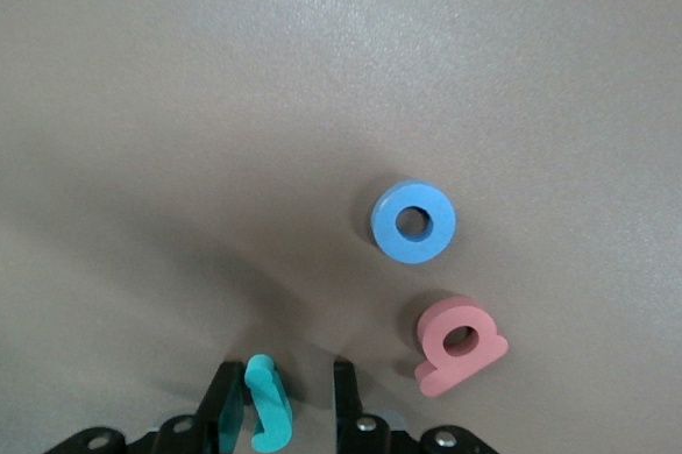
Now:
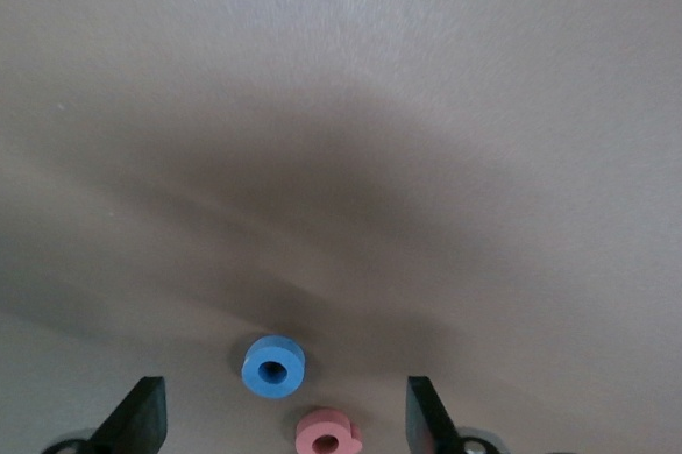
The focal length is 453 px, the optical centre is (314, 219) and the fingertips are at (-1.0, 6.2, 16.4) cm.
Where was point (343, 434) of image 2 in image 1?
[487, 327]
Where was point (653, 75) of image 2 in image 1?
out of view
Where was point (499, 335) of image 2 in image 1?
out of view
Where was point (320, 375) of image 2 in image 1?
[462, 247]
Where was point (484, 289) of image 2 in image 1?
out of view
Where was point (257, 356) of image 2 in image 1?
[398, 197]
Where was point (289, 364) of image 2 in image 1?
[439, 213]
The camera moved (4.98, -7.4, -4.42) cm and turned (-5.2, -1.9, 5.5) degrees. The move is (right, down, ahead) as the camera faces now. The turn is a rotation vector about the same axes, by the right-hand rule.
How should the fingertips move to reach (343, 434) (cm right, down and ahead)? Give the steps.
Same point in image 1: (487, 327)
Lens distortion: small
With the camera's turn undone = (487, 327) rotated by (5.2, 1.9, -5.5) degrees = (509, 268)
Disparity in x = 509 - 343 = 166 px
Pixels from centre = 509 - 314 = 195 px
Depth = (focal length * move right - pixels from centre * move ahead) / disparity = (453 * 4.98 - 195 * (-4.42)) / 166 = (2255.94 - (-861.9)) / 166 = 3117.84 / 166 = 18.8 cm
Right of the camera = (x - centre x) * depth / focal length = (343 - 314) * 18.8 / 453 = 1.2 cm
Down from the camera = (y - centre y) * depth / focal length = (434 - 219) * 18.8 / 453 = 8.9 cm
From the fingertips = (right, down, depth) - fingertips = (1.2, 8.9, 18.8) - (-1.0, 6.2, 16.4) = (2.2, 2.7, 2.4) cm
Is that point where the fingertips would close? no
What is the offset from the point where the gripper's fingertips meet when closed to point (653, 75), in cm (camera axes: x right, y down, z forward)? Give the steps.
Same point in image 1: out of view, so can't triangulate
Estimated depth ≈ 14.8 cm
Right of the camera ≈ 11.2 cm
Down from the camera ≈ -4.8 cm
From the fingertips = (right, down, depth) - fingertips = (11.2, -4.8, 14.8) - (-1.0, 6.2, 16.4) = (12.2, -11.0, -1.6) cm
Is that point where the fingertips would close? no
